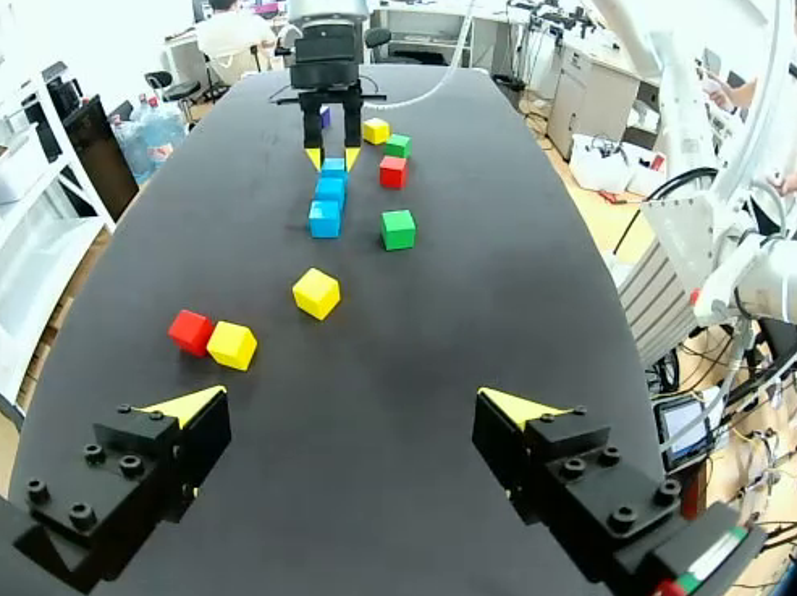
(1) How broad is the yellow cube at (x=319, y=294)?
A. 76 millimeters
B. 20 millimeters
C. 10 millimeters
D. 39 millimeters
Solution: D
